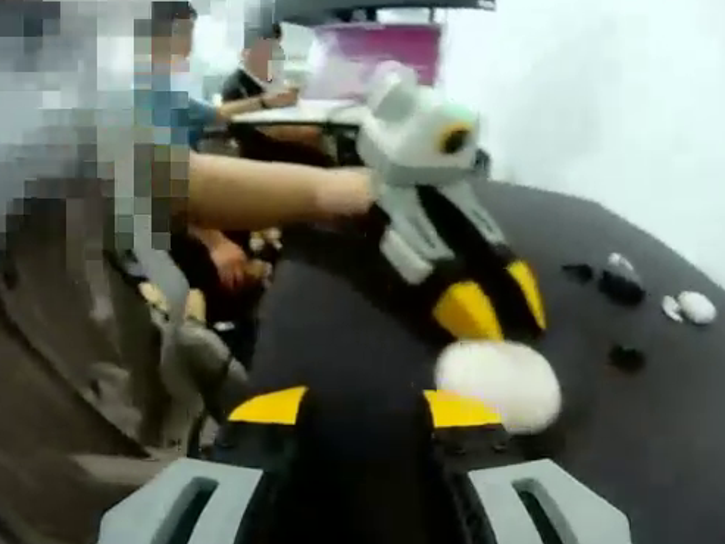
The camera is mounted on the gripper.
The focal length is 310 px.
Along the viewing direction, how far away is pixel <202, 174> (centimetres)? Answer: Maybe 26.5 cm.
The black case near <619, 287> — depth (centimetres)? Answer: 23.3 cm or so.
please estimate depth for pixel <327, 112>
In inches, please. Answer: The depth is 21.9 in.
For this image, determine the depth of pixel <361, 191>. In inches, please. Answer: 9.1 in from the camera.
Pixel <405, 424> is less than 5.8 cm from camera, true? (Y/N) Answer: N
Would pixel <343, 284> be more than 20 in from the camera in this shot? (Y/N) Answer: N
